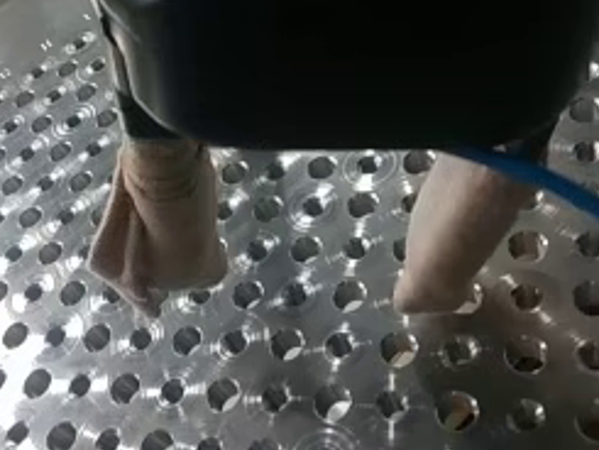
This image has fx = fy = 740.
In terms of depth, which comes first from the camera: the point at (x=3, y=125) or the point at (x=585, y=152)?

The point at (x=585, y=152).

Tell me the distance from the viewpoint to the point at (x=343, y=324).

About 183 millimetres.

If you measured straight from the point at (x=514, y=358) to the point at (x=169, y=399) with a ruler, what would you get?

About 84 millimetres.

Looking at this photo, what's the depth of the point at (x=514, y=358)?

About 168 millimetres.

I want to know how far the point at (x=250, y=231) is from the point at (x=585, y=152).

About 90 millimetres.

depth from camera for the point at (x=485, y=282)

About 178 millimetres.

